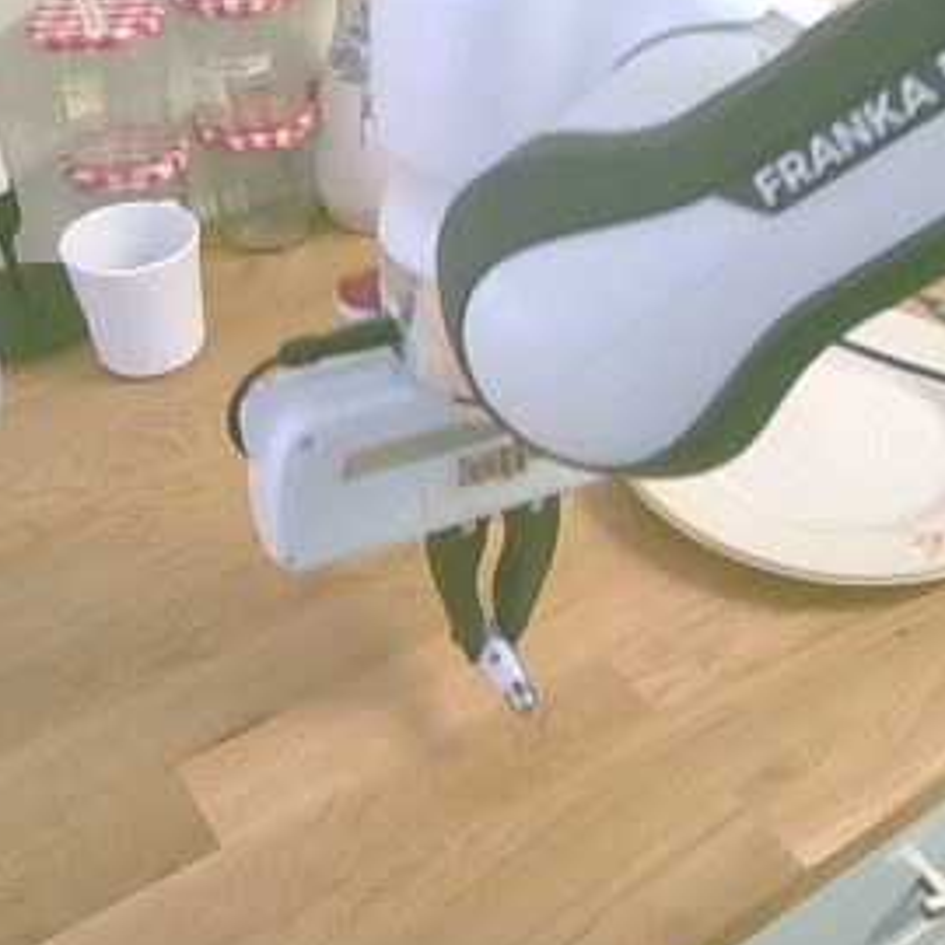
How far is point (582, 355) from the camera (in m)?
0.330
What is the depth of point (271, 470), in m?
0.489
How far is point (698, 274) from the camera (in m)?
0.313
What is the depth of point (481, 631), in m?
0.597
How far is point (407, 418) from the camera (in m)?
0.501
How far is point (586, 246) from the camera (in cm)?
32.1
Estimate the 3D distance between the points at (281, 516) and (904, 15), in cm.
30.4
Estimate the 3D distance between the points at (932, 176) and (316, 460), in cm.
26.9
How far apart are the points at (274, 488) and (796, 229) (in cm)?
25.1
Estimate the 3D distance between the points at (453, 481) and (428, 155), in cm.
14.5
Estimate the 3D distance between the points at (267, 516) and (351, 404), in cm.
5.4
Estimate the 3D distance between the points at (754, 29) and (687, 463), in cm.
12.2
